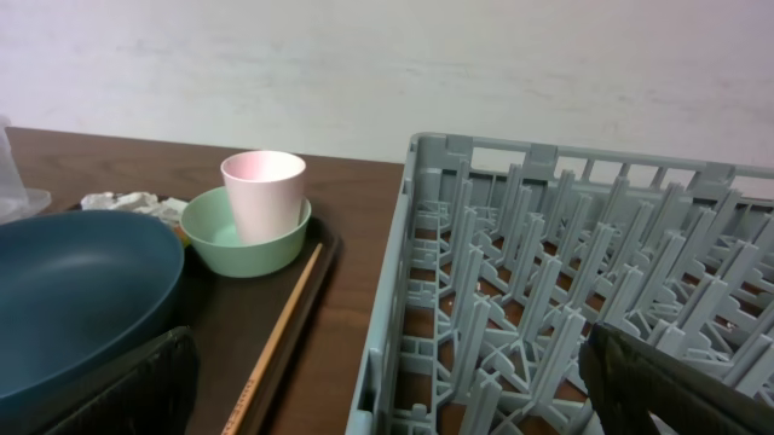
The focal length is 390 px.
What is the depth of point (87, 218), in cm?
34.5
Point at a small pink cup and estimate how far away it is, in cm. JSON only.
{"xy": [264, 221], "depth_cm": 35.4}
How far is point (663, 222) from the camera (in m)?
0.392
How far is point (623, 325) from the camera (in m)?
0.305
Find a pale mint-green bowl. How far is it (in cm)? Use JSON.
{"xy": [237, 260], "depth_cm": 33.5}
